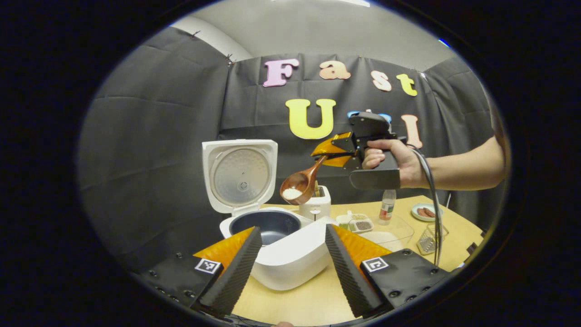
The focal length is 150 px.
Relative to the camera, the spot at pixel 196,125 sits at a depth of 769mm.
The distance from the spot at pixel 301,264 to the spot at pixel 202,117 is 1046mm.
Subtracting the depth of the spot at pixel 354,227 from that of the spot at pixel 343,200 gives 399mm.
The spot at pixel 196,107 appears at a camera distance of 740mm.
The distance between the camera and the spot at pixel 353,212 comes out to 729mm.
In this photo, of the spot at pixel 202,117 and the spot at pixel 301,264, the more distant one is the spot at pixel 202,117.
